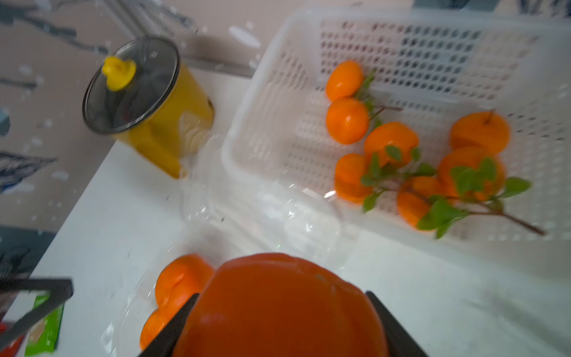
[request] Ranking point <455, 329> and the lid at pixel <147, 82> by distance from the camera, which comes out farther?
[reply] The lid at pixel <147, 82>.
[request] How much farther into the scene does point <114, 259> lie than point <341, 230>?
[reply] 66 mm.
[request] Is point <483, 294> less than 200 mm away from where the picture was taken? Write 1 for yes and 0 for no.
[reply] 0
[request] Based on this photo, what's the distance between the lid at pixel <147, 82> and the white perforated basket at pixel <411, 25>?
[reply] 366 mm.
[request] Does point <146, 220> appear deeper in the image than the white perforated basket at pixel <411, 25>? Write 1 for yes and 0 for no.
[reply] 1
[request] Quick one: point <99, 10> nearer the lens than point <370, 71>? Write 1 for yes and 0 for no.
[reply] 0
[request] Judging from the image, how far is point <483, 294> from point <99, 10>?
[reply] 764 mm.
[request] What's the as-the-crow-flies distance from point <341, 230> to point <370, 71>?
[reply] 233 mm.
